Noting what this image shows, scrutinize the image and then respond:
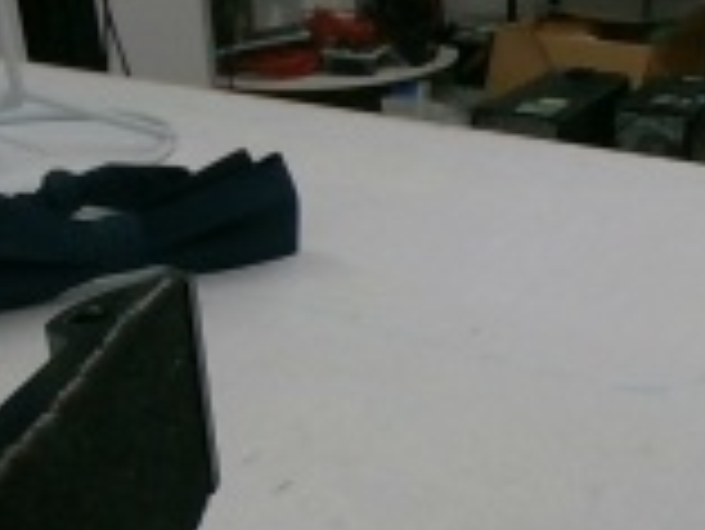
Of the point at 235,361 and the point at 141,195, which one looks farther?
the point at 141,195

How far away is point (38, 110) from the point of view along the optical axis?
0.561 meters

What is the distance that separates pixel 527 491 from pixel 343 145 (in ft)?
0.933

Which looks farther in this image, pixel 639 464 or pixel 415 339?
pixel 415 339

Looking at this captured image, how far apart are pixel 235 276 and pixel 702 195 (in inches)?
7.53

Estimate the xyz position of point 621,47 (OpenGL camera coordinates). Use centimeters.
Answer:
(69.7, 56.4, -245.6)

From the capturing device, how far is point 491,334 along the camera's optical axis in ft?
0.937

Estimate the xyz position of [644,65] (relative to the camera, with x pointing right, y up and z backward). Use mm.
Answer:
(747, 513, -2423)

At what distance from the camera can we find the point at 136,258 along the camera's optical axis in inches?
12.81

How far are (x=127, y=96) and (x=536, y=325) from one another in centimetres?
36.7

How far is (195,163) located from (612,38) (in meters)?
2.404

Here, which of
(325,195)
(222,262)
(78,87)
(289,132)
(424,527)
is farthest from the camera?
(78,87)

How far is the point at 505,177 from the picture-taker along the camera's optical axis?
1.377 ft

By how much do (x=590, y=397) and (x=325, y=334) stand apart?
0.083m

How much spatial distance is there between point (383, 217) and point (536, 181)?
0.076 meters

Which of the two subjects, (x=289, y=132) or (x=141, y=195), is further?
(x=289, y=132)

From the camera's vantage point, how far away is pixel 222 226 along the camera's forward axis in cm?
32.9

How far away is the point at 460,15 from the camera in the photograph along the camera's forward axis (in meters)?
3.313

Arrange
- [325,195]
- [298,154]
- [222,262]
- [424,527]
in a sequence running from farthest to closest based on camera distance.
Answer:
[298,154], [325,195], [222,262], [424,527]

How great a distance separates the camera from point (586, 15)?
3153 millimetres

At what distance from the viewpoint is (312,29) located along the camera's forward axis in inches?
105.90

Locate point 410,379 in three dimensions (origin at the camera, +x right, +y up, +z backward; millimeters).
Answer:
(17, -31, -265)

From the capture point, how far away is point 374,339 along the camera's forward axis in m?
0.289
